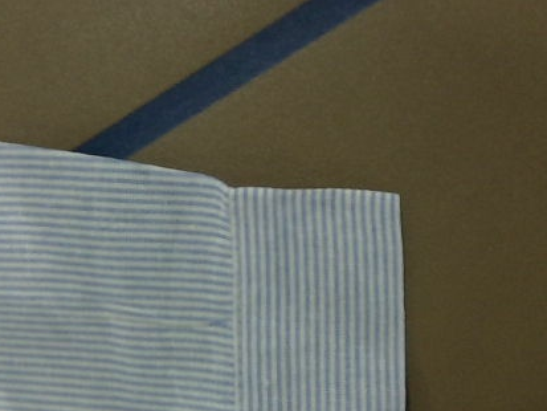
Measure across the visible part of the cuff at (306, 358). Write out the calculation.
Physical size ≈ 4.4 cm
Endpoints: (237, 359), (404, 357)
Size in pixels = √((404 − 237)² + (359 − 357)²) = 167 px
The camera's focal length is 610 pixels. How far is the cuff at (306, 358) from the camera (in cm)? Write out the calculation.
Distance from the camera = focal length × physical size / size in pixels = 610 × 4.4 / 167 = 16.1 cm
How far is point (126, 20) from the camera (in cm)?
17.1
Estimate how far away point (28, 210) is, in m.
0.175
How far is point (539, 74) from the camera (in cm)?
15.5
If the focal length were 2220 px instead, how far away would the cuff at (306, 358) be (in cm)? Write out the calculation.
Distance from the camera = focal length × physical size / size in pixels = 2220 × 4.4 / 167 = 58.5 cm
